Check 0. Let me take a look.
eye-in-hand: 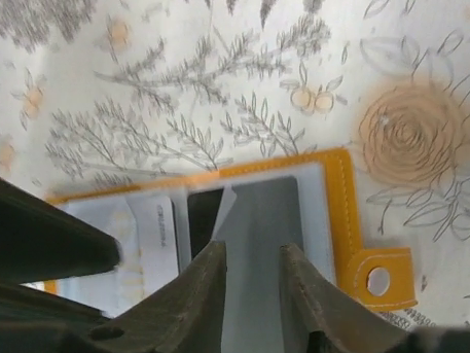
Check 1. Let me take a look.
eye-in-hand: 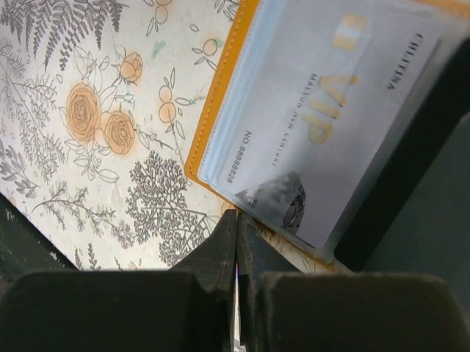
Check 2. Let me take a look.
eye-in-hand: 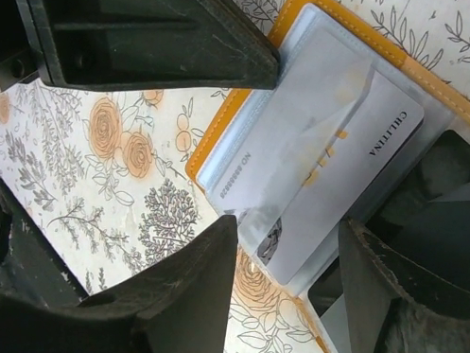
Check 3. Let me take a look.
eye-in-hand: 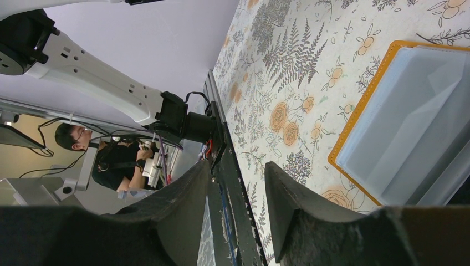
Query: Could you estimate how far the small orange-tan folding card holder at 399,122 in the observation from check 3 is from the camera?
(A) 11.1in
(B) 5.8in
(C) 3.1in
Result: (B)
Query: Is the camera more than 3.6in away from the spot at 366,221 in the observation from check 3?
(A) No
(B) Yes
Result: (A)
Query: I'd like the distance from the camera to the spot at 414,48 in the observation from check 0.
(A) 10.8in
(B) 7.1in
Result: (B)
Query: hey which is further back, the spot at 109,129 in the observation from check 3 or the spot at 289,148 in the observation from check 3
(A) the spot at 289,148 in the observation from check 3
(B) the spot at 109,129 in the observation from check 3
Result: (B)
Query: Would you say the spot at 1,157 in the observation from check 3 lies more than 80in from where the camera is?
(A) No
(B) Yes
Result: (A)
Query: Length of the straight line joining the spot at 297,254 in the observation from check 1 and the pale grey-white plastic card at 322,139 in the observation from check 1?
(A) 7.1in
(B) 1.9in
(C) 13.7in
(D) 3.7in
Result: (B)
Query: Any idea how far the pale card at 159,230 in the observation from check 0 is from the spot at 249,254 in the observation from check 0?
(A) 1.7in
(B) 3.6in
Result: (A)
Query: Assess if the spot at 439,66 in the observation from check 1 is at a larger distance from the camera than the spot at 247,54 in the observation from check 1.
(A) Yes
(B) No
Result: (B)
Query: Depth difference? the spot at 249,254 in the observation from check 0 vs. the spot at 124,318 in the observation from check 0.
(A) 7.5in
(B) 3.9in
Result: (B)
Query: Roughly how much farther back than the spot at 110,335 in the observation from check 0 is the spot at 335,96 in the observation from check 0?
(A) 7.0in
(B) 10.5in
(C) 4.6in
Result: (C)
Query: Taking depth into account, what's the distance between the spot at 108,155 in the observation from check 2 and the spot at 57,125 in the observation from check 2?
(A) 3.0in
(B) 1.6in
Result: (A)
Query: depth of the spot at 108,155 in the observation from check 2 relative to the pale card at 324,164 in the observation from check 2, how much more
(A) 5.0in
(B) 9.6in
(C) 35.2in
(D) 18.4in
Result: (A)
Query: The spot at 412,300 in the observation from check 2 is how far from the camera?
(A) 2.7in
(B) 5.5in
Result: (A)
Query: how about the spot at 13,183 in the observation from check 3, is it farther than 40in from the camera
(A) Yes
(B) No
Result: (B)
